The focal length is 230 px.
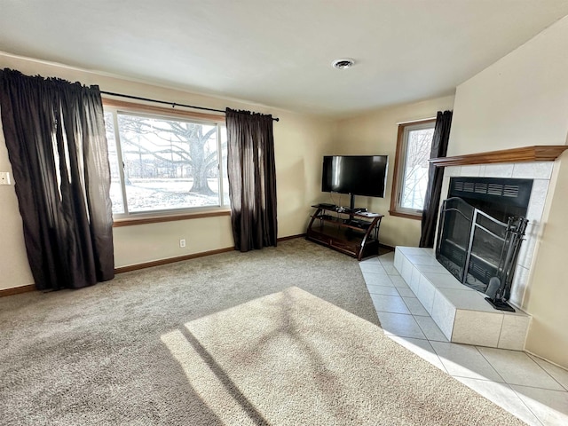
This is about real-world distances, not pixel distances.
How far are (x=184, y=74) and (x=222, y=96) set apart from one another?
0.79 meters

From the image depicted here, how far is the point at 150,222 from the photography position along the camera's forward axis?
297cm

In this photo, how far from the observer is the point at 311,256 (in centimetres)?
352

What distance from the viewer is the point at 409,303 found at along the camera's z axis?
2289 millimetres

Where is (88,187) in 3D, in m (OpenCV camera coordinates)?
(-2.07, -0.27, 2.45)

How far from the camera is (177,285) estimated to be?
2607mm

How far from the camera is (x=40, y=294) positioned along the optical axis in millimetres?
2361

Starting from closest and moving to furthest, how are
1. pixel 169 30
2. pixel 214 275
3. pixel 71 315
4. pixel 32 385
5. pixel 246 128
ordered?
pixel 32 385
pixel 169 30
pixel 71 315
pixel 214 275
pixel 246 128

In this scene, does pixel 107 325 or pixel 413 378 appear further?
pixel 107 325

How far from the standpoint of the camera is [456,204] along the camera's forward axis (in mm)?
2523

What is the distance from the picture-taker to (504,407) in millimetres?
1273

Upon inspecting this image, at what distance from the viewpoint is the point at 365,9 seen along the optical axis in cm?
143

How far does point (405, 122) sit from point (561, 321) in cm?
283

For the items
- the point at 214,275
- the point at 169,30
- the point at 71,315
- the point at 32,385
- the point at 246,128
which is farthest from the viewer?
the point at 246,128

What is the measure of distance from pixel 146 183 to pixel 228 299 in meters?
1.82

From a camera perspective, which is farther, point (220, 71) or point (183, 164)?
point (183, 164)

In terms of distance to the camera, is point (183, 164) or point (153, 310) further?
point (183, 164)

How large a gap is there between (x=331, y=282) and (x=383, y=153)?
94.2 inches

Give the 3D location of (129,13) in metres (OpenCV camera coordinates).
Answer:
(-1.00, -1.29, 1.50)

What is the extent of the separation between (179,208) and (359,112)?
128 inches

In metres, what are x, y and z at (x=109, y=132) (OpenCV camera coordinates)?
(-1.99, -0.92, 2.64)

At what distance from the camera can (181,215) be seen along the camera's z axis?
10.5 ft

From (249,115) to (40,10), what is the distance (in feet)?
7.35
